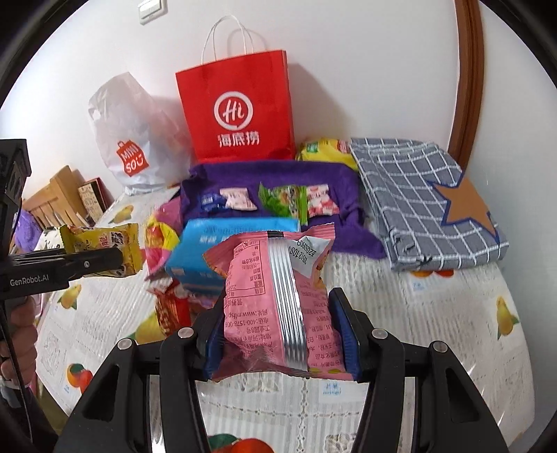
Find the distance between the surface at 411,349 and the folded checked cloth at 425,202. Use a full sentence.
In the real scene, the surface at 411,349 and the folded checked cloth at 425,202 are separated by 34.1 cm, point to point.
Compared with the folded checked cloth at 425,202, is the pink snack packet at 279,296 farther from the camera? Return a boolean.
False
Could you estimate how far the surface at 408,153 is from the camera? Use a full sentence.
The surface at 408,153 lies at roughly 39.4 cm from the camera.
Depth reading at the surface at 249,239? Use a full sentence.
The range from the camera to the surface at 249,239 is 10.4 cm.
